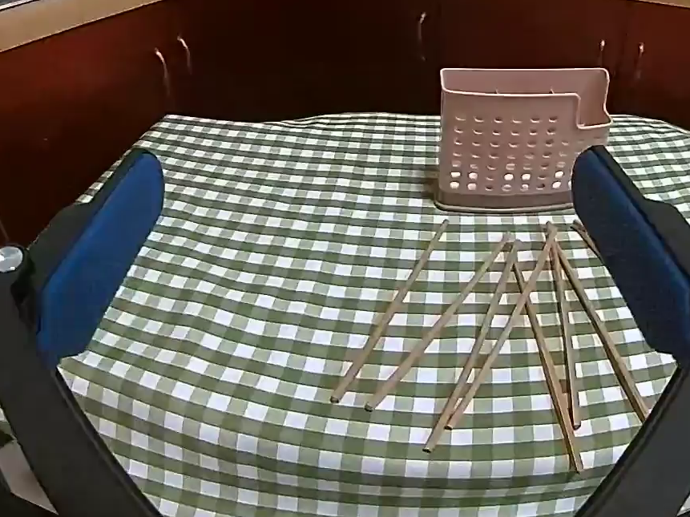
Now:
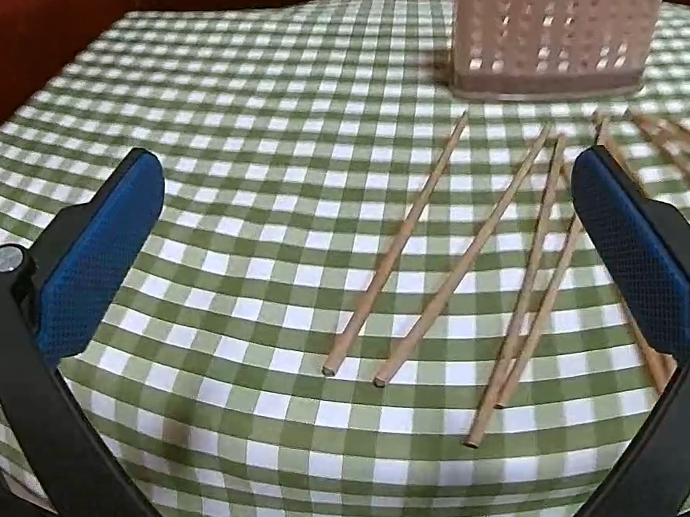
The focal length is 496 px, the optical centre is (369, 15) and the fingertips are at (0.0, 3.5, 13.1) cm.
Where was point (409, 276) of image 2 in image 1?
[393, 340]
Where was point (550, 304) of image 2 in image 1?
[491, 363]
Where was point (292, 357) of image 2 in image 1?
[309, 390]
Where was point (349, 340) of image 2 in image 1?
[349, 380]
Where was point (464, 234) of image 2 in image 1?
[434, 312]
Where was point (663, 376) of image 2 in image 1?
[568, 416]
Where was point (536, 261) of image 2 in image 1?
[484, 334]
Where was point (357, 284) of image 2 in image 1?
[356, 344]
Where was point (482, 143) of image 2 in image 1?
[455, 246]
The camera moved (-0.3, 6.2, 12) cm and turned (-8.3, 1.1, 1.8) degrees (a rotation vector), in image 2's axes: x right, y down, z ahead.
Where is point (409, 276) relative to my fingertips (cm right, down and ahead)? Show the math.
Match in image 1: (393, 340)
Lens distortion: too large to triangulate
Estimated depth ≈ 25.4 cm
Right of the camera ≈ 2.3 cm
Down from the camera ≈ 14.8 cm
From the fingertips = (right, down, depth) - fingertips = (2.3, 14.8, 25.4) - (0.0, 3.5, 13.1) = (2.3, 11.3, 12.3) cm
Between the fingers? no
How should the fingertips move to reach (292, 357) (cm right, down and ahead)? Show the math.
Match in image 1: (309, 390)
Lens distortion: too large to triangulate
Estimated depth ≈ 20.6 cm
Right of the camera ≈ -4.0 cm
Down from the camera ≈ 17.4 cm
From the fingertips = (right, down, depth) - fingertips = (-4.0, 17.4, 20.6) - (0.0, 3.5, 13.1) = (-4.0, 13.9, 7.5) cm
Between the fingers? no
